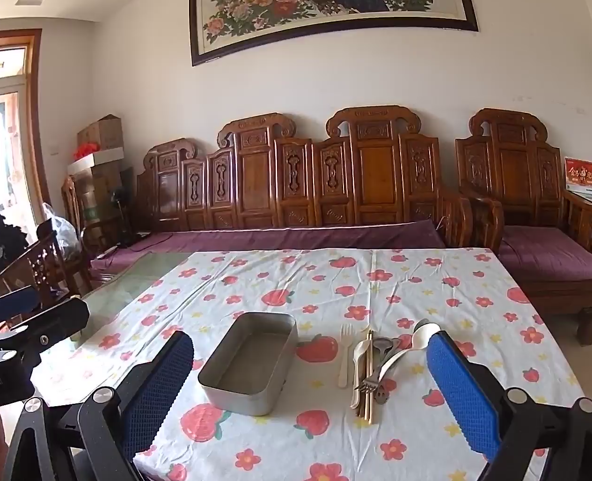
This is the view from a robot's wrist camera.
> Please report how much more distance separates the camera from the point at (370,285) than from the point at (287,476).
43.1 cm
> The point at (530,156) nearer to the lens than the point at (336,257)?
no
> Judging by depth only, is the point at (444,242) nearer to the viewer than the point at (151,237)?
yes
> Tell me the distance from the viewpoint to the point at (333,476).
26.8 cm
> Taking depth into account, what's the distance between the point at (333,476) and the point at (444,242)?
115.5 cm
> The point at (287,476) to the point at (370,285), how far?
51.1 cm
